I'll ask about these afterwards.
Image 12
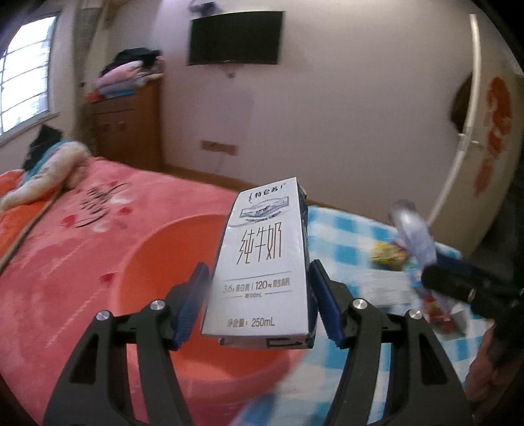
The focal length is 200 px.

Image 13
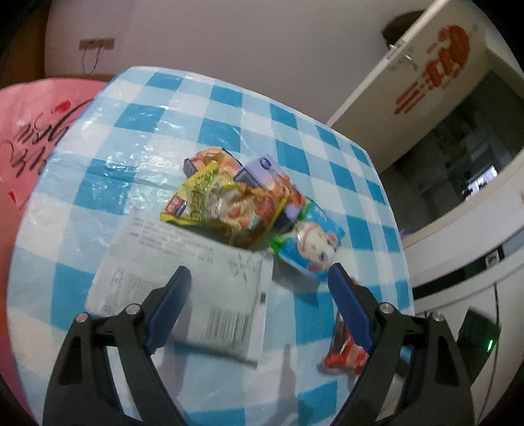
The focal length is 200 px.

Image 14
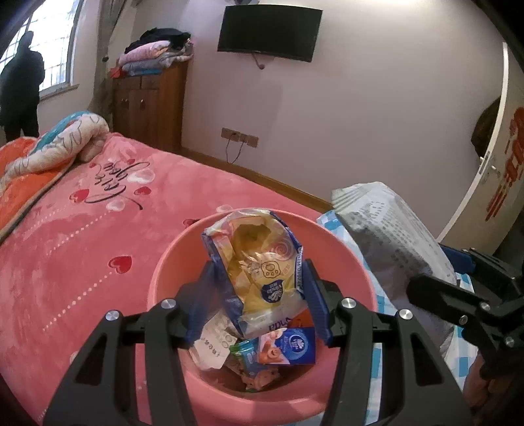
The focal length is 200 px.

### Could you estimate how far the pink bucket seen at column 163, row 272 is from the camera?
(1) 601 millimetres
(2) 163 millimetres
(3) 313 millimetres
2

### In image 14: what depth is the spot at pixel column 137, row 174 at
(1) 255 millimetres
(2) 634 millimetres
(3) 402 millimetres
2

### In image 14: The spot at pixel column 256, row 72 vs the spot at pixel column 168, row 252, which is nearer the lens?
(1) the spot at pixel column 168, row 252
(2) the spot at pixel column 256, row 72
1

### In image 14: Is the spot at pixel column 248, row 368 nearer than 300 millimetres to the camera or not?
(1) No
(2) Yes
2

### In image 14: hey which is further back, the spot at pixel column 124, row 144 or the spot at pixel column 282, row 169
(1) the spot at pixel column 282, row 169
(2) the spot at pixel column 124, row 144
1

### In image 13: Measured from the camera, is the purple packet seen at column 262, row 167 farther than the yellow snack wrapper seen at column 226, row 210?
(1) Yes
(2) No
1

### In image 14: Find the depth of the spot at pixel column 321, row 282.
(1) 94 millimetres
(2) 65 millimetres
1

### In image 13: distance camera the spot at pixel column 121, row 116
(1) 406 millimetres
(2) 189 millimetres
2

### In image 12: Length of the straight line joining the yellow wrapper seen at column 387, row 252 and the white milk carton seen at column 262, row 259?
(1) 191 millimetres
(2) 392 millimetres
2

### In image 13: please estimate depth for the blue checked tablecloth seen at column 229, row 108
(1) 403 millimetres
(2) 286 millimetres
2

